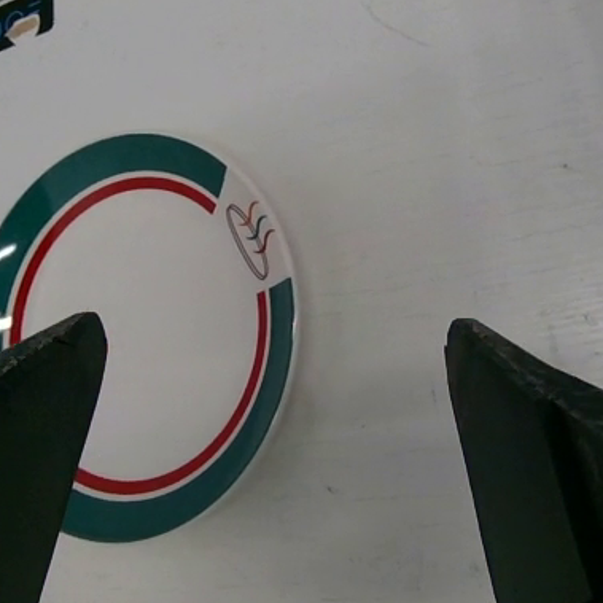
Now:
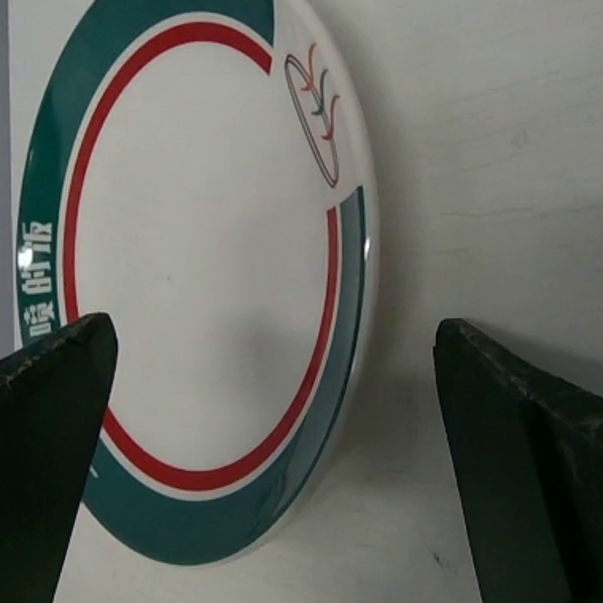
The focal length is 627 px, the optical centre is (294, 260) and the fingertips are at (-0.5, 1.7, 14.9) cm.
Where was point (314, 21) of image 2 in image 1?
[253, 187]
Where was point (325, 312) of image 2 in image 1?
[257, 356]
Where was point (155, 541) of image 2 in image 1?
[114, 531]
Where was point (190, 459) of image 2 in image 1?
[136, 473]
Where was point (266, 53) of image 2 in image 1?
[211, 201]
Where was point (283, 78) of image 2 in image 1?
[224, 217]
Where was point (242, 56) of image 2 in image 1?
[188, 200]
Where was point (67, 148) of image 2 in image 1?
[21, 256]
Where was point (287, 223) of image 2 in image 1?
[222, 304]
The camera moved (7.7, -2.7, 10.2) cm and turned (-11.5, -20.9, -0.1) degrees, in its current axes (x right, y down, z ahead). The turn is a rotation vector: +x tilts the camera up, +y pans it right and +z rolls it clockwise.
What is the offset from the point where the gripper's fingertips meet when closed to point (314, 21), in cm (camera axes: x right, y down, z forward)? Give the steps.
In image 1: (253, 187)
Lens distortion: small
Without the rotation = (253, 187) rotated by (11.5, 20.9, 0.1) degrees = (492, 47)
Parallax in x = 492 - 314 = 178 px
Pixels from centre = 492 - 294 = 198 px
Depth = (focal length · move right - pixels from centre · move ahead) / parallax = (627 · 7.7 - 198 · 10.2) / 178 = (4827.9 - 2019.6) / 178 = 2808.3 / 178 = 15.8 cm
Right of the camera = (x - centre x) · depth / focal length = (314 - 294) · 15.8 / 627 = 0.5 cm
Down from the camera = (y - centre y) · depth / focal length = (21 - 260) · 15.8 / 627 = -6.0 cm
Offset = (right, down, depth) - fingertips = (0.5, -6.0, 15.8) - (-0.5, 1.7, 14.9) = (1.0, -7.7, 0.9) cm
Would closing now pinch that exact spot? no
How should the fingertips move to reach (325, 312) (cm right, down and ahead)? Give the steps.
In image 1: (257, 356)
Lens distortion: small
Without the rotation = (257, 356) rotated by (11.5, 20.9, 0.1) degrees = (492, 230)
Parallax in x = 492 - 325 = 167 px
Pixels from centre = 492 - 294 = 198 px
Depth = (focal length · move right - pixels from centre · move ahead) / parallax = (627 · 7.7 - 198 · 10.2) / 167 = (4827.9 - 2019.6) / 167 = 2808.3 / 167 = 16.8 cm
Right of the camera = (x - centre x) · depth / focal length = (325 - 294) · 16.8 / 627 = 0.8 cm
Down from the camera = (y - centre y) · depth / focal length = (312 - 260) · 16.8 / 627 = 1.4 cm
Offset = (right, down, depth) - fingertips = (0.8, 1.4, 16.8) - (-0.5, 1.7, 14.9) = (1.3, -0.3, 1.9) cm
Would closing now pinch that exact spot? maybe
